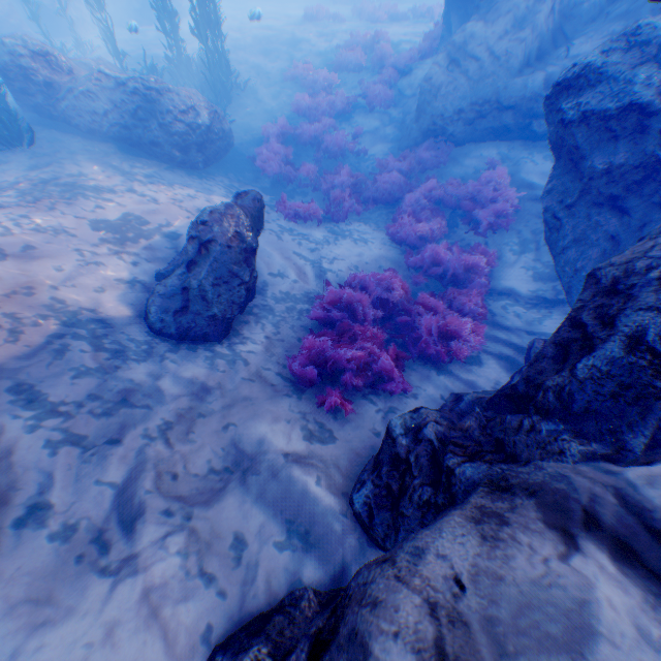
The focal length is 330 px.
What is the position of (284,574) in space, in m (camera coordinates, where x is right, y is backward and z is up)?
(-0.38, -2.72, -2.01)

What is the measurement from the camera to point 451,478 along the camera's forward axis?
2613 millimetres

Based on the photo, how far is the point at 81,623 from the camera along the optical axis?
220 centimetres

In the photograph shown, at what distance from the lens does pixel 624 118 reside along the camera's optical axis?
5.16 m

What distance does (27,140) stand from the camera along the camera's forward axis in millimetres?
9094

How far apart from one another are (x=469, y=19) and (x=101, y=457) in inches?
638

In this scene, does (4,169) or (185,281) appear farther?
(4,169)

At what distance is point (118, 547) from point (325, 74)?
59.2ft

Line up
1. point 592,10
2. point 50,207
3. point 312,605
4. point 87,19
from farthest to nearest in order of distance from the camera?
1. point 87,19
2. point 592,10
3. point 50,207
4. point 312,605

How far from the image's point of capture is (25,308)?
14.0 ft

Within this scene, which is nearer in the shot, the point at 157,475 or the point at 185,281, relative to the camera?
the point at 157,475

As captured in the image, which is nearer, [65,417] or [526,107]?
[65,417]

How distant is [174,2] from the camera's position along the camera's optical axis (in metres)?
22.0

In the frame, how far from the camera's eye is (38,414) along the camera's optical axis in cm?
326

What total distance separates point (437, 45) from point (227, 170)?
999 cm

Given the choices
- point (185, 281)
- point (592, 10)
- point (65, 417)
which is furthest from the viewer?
point (592, 10)

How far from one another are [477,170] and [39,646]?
11205 mm

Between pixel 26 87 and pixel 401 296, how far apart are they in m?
12.5

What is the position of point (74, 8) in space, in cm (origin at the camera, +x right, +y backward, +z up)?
(-1501, -1941, 1889)

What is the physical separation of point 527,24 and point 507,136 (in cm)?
259

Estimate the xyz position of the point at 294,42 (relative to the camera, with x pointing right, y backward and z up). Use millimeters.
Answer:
(-1878, -17422, 15162)

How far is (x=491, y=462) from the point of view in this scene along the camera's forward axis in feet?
8.57

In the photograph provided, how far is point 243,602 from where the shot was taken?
251cm
